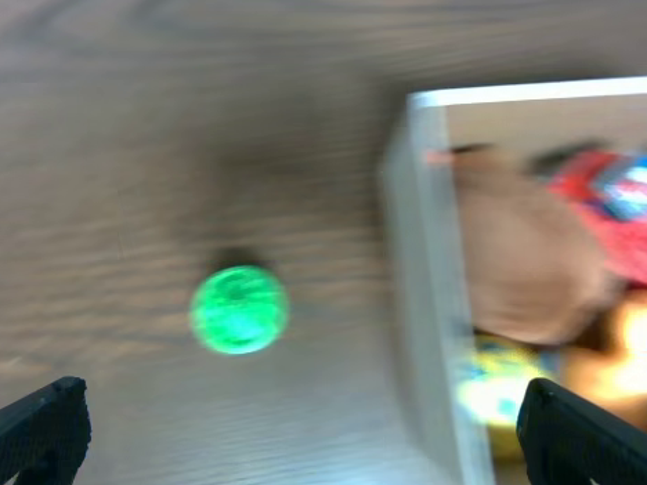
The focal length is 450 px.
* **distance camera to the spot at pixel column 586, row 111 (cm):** 25.4
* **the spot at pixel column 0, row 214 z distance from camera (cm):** 29.4
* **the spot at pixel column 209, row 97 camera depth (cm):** 32.3
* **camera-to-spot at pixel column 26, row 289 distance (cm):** 28.4
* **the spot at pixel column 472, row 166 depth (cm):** 25.1
